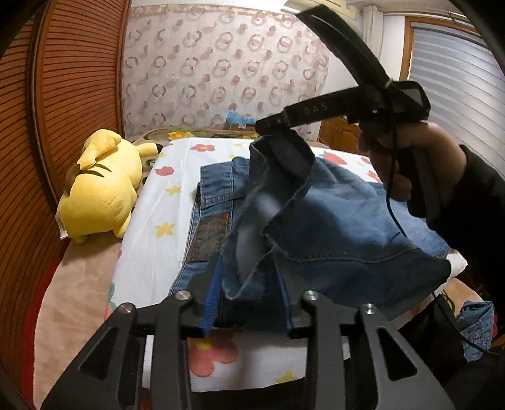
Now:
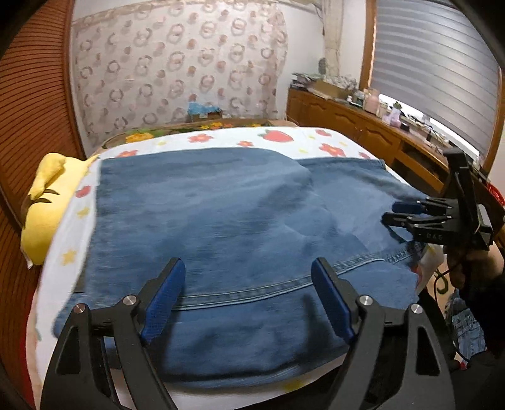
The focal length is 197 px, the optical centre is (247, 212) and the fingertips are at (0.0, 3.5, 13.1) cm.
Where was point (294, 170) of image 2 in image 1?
[369, 188]
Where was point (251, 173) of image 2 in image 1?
[337, 185]
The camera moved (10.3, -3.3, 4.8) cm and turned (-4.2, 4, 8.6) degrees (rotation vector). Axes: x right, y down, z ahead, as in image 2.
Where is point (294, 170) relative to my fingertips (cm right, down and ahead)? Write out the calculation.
Same point in image 1: (369, 188)
Lens distortion: too large to triangulate
Depth ≈ 24.0 cm
Right of the camera ≈ 6.0 cm
Down from the camera ≈ -5.4 cm
From the fingertips = (right, down, depth) - fingertips = (6.0, -5.4, 24.0) - (0.0, 3.5, 13.1) = (6.0, -8.9, 10.9) cm
Between the fingers? no
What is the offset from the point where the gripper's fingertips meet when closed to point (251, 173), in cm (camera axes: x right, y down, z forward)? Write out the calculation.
Same point in image 1: (337, 185)
Lens distortion: too large to triangulate
Depth ≈ 23.0 cm
Right of the camera = (x - centre x) · depth / focal length = (251 - 247) · 23.0 / 197 = 0.5 cm
Down from the camera = (y - centre y) · depth / focal length = (173 - 212) · 23.0 / 197 = -4.6 cm
From the fingertips = (right, down, depth) - fingertips = (0.5, -4.6, 23.0) - (0.0, 3.5, 13.1) = (0.5, -8.1, 9.9) cm
Between the fingers? no
